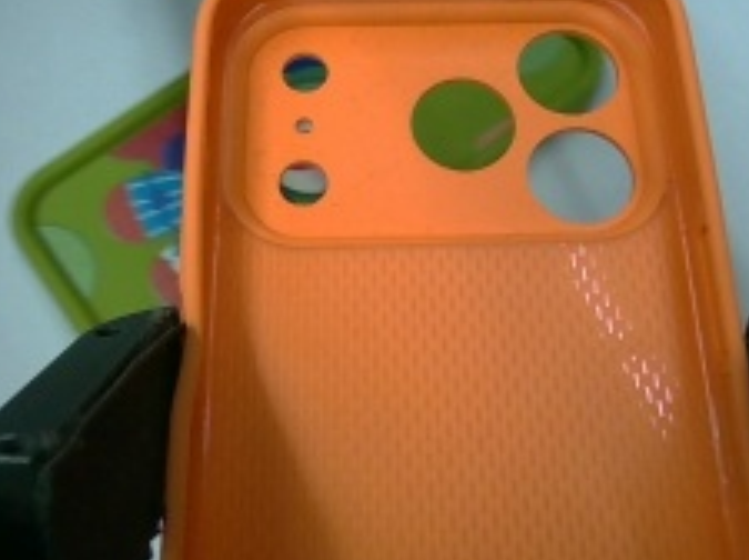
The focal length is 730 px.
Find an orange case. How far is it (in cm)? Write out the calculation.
Location: (467, 501)
Edges: (188, 321), (737, 321)
Size in the image = 737 - 188 = 549 px
True size: about 6.5 cm
Depth = focal length * true size / size in the image = 730 * 6.5 / 549 = 8.6 cm
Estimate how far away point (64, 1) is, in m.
0.21
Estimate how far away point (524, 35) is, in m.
0.10
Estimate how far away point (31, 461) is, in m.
0.06
